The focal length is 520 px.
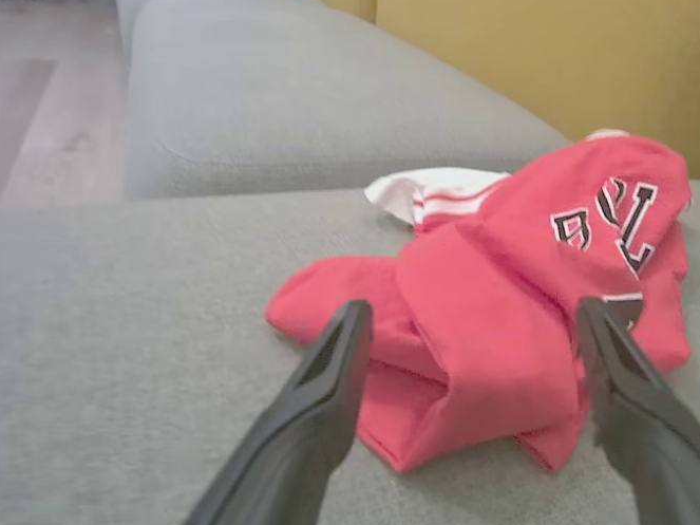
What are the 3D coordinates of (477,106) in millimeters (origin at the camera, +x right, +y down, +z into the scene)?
(176, -218, 704)

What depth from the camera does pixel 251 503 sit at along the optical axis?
67 millimetres

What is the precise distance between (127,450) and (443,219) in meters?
0.194

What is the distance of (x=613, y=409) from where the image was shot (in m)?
0.075

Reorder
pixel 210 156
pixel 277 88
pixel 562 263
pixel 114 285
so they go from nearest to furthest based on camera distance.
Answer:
pixel 562 263 < pixel 114 285 < pixel 210 156 < pixel 277 88

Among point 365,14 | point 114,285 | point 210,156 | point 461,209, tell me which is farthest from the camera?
point 365,14

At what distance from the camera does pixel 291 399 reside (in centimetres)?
8.2

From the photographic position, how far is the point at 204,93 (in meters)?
0.641

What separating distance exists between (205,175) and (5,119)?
1241 mm

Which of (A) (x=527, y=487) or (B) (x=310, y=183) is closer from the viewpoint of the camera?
(A) (x=527, y=487)

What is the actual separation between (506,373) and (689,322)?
0.525 feet

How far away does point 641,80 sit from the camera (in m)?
0.642

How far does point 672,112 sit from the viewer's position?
24.59 inches

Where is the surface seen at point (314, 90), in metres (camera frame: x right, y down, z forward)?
(-0.041, -0.209, 0.656)

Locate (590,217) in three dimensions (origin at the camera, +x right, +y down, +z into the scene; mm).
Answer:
(134, -26, 272)

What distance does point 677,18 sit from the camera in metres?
0.587

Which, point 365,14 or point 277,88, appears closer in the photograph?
point 277,88

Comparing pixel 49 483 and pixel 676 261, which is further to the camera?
pixel 676 261

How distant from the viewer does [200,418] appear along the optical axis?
192 millimetres

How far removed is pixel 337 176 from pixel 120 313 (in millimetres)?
344

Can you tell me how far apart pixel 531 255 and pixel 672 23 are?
59.9 centimetres

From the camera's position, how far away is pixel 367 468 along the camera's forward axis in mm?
174

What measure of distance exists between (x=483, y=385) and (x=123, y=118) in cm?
161.8
